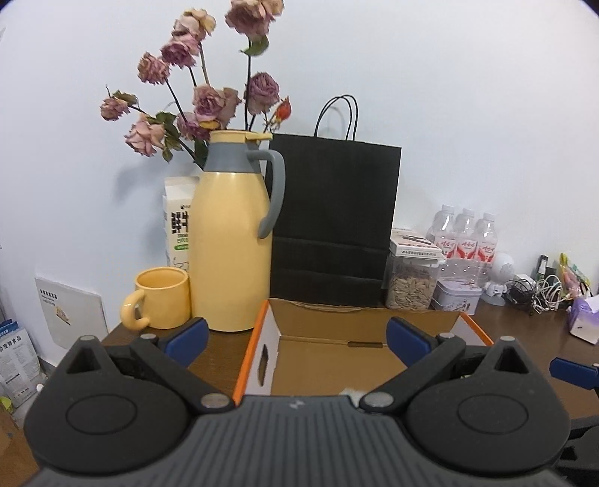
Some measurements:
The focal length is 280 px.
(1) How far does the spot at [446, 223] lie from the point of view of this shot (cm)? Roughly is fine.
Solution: approximately 59 cm
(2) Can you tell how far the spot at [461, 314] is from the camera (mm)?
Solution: approximately 400 mm
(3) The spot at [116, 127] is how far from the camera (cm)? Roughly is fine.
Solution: approximately 60 cm
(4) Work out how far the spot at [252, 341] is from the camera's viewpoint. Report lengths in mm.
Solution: approximately 301 mm
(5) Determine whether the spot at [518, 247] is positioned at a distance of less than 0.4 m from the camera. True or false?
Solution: false
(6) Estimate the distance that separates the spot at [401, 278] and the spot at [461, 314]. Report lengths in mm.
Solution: approximately 155 mm
